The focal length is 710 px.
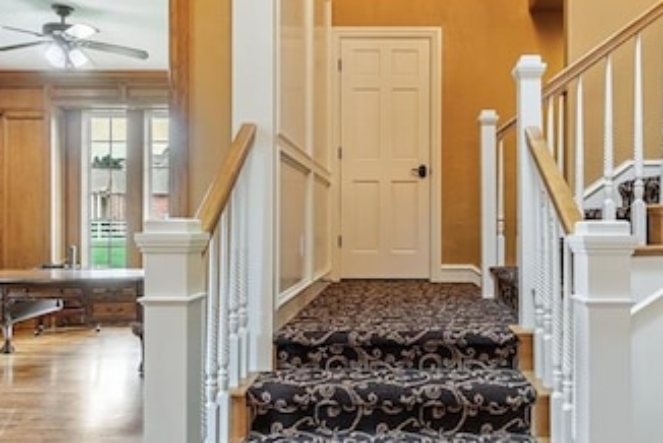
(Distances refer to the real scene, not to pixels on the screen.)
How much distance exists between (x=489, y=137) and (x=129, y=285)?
134 inches

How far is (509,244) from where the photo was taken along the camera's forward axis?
4.80 m

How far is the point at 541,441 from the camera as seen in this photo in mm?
2319

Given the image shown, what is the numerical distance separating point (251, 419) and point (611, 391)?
126 cm

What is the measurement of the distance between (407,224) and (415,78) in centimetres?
111

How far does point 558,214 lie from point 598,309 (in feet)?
1.45

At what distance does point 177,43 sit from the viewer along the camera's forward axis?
9.67ft

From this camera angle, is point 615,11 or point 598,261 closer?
point 598,261

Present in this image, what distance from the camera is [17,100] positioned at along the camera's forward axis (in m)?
8.14

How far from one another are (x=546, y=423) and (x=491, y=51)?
360 cm

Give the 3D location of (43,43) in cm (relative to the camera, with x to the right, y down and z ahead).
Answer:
(-238, -149, 617)

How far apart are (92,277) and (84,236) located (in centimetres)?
267

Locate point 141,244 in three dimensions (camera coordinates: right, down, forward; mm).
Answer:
(-496, 63, 1914)

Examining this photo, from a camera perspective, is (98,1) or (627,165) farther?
(98,1)

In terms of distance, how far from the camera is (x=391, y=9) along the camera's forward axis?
5374 mm

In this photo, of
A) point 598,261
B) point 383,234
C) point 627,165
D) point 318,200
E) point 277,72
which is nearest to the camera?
point 598,261

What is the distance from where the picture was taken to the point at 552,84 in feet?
10.9

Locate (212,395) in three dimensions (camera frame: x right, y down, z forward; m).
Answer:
(-0.37, 0.56, 2.29)

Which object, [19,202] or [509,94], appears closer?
[509,94]

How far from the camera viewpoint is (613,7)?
427 cm

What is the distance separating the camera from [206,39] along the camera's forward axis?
9.62ft

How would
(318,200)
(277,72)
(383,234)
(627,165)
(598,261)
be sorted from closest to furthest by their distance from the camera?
(598,261), (277,72), (627,165), (318,200), (383,234)

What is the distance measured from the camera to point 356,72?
17.5 feet
